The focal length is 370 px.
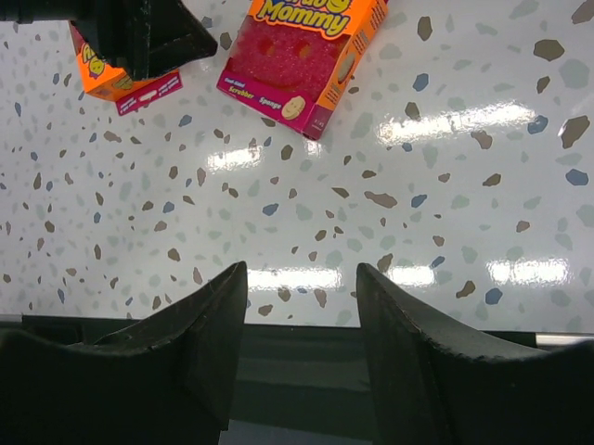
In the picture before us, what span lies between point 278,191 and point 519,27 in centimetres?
25.0

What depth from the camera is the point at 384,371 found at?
0.10 meters

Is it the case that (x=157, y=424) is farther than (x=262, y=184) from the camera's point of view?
No

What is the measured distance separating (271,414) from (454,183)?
12.10 inches

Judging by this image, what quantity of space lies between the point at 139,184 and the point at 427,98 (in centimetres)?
34.1

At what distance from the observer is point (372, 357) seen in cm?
11.5

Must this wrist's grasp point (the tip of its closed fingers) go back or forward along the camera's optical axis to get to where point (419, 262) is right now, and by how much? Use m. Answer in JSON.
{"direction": "forward", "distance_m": 0.183}

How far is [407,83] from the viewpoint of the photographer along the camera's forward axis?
0.32 m

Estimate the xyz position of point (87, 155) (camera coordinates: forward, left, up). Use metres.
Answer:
(0.475, 0.284, 0.096)

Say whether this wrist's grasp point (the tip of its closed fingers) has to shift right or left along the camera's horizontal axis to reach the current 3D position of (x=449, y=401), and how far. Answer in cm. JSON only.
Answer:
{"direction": "right", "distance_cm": 2.4}

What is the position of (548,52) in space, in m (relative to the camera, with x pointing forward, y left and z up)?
(0.283, -0.192, 0.138)

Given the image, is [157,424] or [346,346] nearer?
[157,424]

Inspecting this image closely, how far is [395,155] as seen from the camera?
33.2 cm

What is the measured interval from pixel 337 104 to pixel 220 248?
7.86 inches

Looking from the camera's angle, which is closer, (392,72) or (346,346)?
(392,72)

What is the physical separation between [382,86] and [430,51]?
0.05 m

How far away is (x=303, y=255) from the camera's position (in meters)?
0.37

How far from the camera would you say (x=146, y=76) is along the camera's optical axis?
10.62 inches

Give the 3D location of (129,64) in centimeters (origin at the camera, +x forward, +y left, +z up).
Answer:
(26.1, 12.7, 11.9)

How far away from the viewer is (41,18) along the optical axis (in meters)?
0.23

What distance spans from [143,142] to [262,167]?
16.5 centimetres

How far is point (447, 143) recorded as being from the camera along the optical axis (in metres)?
0.32

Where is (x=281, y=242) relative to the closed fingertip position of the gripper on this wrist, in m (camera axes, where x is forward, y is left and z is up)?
(0.233, 0.022, 0.003)

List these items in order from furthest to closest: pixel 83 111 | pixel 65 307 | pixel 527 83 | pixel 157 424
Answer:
pixel 65 307 → pixel 83 111 → pixel 527 83 → pixel 157 424

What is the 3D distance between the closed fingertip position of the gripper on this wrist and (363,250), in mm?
210

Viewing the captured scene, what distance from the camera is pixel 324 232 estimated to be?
0.36 metres

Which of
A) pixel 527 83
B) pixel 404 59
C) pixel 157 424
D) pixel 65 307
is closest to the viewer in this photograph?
pixel 157 424
